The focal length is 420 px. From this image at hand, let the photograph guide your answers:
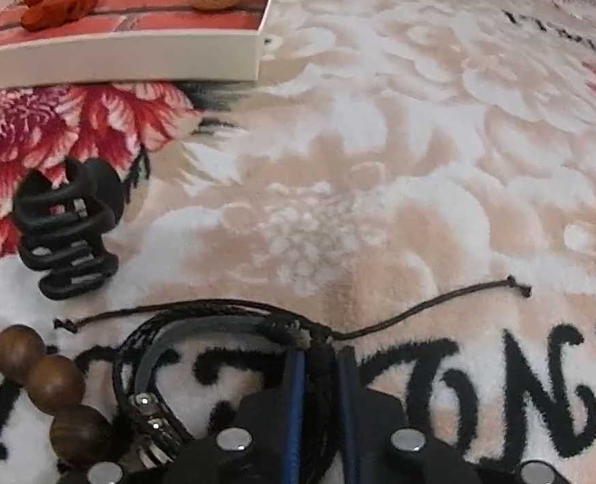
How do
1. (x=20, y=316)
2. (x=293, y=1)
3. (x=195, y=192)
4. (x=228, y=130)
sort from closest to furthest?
(x=20, y=316) → (x=195, y=192) → (x=228, y=130) → (x=293, y=1)

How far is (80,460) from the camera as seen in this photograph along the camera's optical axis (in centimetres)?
9.5

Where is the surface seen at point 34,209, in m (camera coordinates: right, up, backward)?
(-0.084, 0.011, -0.116)

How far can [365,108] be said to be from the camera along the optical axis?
0.743 feet

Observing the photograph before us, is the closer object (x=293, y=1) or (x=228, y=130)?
(x=228, y=130)

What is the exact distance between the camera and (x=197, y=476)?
64 millimetres

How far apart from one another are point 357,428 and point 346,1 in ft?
1.223

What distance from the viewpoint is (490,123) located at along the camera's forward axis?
22.9 centimetres

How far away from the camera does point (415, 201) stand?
0.178 metres

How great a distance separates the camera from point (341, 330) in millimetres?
138

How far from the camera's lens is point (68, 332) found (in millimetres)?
132

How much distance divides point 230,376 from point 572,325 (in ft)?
0.430

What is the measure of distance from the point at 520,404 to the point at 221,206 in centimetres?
14.0

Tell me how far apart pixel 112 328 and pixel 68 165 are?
0.058m

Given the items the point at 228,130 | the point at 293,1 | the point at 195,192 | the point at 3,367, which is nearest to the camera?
the point at 3,367

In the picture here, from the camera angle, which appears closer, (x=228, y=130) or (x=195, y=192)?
(x=195, y=192)

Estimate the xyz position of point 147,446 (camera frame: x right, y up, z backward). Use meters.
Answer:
(-0.042, -0.056, -0.102)

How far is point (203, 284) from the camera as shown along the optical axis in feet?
0.493

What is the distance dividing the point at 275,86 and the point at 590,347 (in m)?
0.216

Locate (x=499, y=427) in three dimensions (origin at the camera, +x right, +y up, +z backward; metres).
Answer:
(0.063, -0.059, -0.113)

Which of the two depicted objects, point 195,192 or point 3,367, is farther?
point 195,192

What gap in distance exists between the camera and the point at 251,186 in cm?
18.6

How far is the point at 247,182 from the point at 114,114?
100 mm
